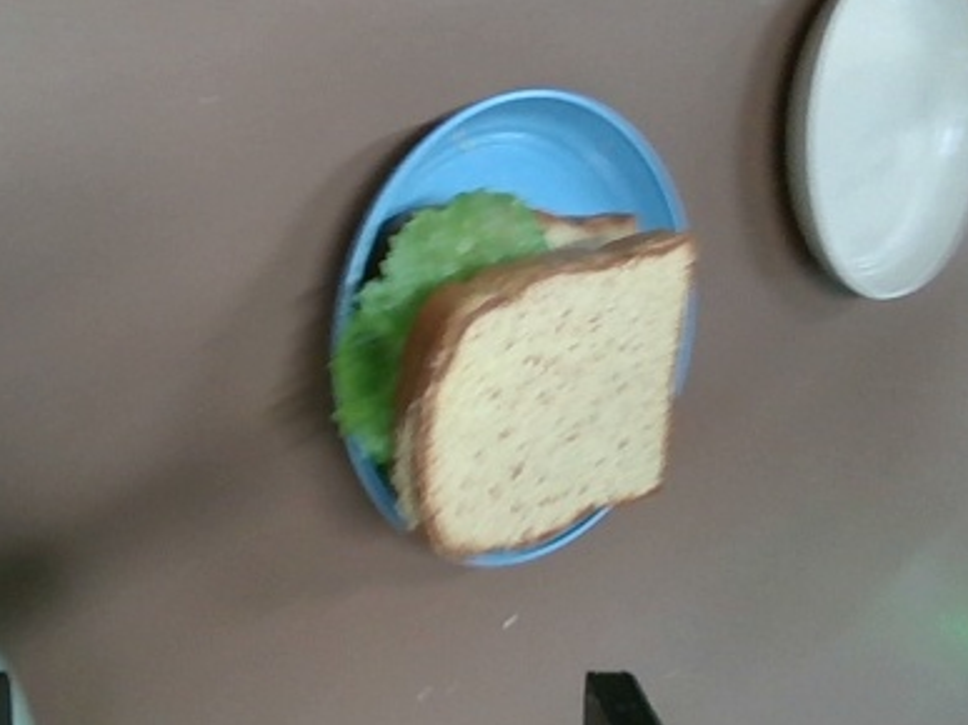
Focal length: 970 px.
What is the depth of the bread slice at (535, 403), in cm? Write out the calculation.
Actual size: about 11.4 cm
Opposite edges: (515, 548), (557, 251)
Size in pixels = sqrt((557 - 515)^2 + (548 - 251)^2) = 300 px
Depth = focal length * actual size / size in pixels = 970 * 11.4 / 300 = 36.9 cm
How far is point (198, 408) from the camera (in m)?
0.35
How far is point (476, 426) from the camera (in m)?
0.34
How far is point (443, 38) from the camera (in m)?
0.39
